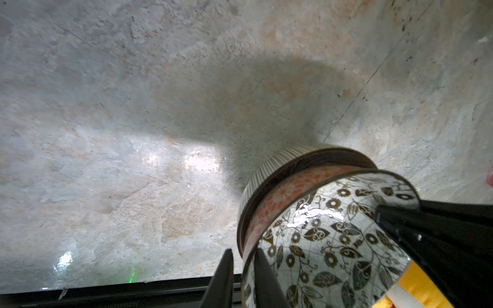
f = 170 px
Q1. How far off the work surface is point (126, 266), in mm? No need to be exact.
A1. 0 mm

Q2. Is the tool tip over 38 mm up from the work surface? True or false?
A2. true

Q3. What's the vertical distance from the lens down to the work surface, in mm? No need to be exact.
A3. 139 mm

